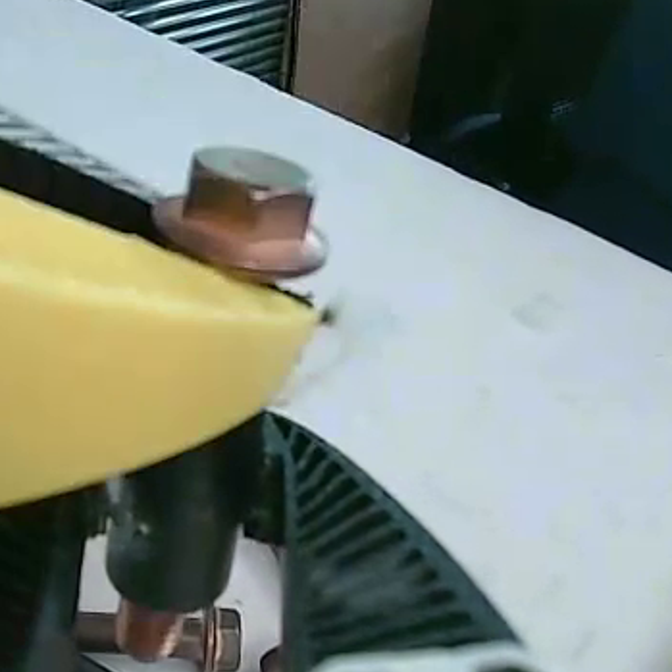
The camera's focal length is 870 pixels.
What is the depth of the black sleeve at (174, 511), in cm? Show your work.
Actual size ~ 1.9 cm
Edge pixels: (111, 507), (245, 516)
Size in the image = sqrt((245 - 111)**2 + (516 - 507)**2) = 134 px
Distance = focal length * actual size / size in the image = 870 * 1.9 / 134 = 12.3 cm
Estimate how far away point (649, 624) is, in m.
0.27
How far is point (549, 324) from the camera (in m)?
0.38
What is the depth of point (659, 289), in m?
0.42
